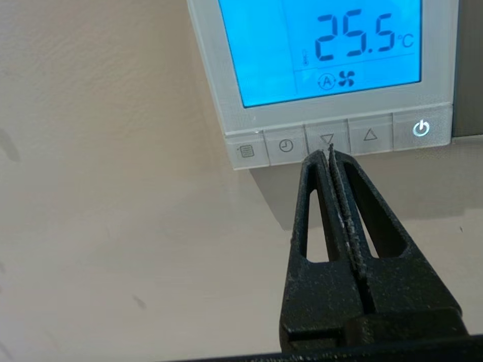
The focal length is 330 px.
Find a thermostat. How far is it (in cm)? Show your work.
Position in the image: (329, 67)
Opposite edges: (209, 83), (453, 83)
Size in pixels = 453 - 209 = 244 px
Real size ≈ 8.4 cm
Depth = focal length * real size / size in pixels = 330 * 8.4 / 244 = 11.4 cm
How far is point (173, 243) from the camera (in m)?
0.17
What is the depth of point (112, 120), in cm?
14.2
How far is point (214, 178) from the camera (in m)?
0.15
